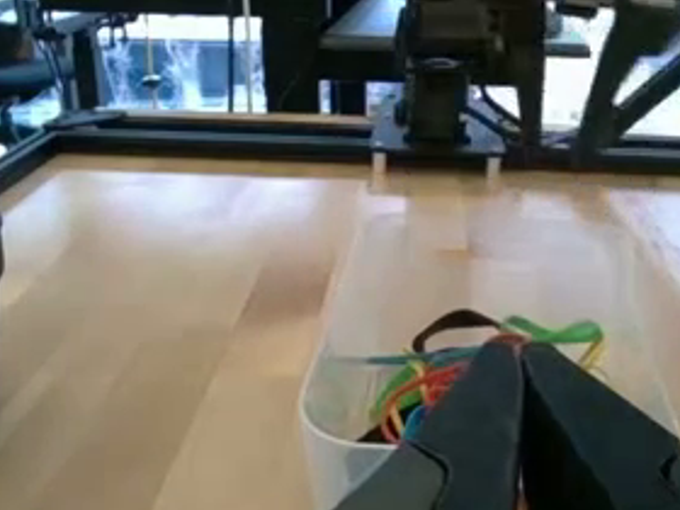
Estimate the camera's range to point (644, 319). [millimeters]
471 millimeters
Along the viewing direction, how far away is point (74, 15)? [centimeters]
120.9 centimeters
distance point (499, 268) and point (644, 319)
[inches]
4.3 inches
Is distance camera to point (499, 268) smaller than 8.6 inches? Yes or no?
no
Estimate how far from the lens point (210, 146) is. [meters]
0.777 meters
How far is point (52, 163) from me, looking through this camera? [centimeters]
75.3 centimeters
